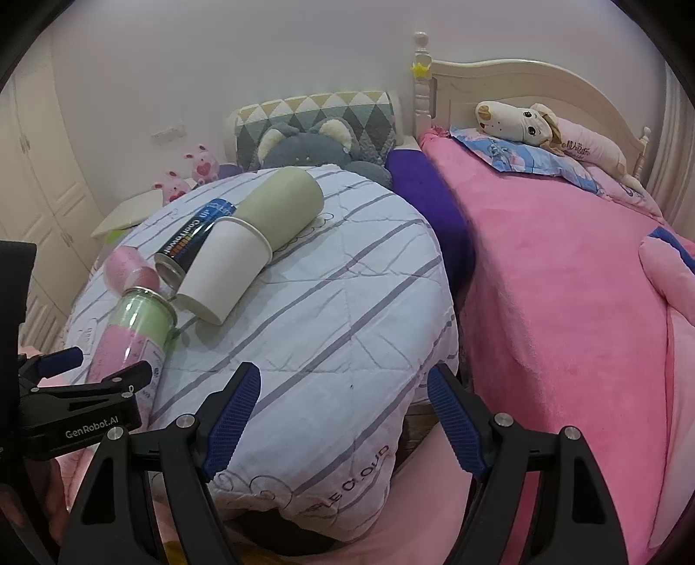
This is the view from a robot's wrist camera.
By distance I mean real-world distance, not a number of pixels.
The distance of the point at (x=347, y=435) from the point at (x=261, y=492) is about 0.078 m.
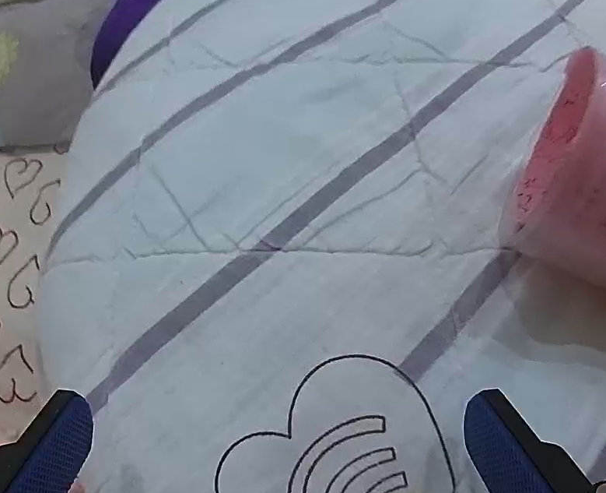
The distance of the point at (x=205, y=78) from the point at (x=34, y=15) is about 0.812 m.
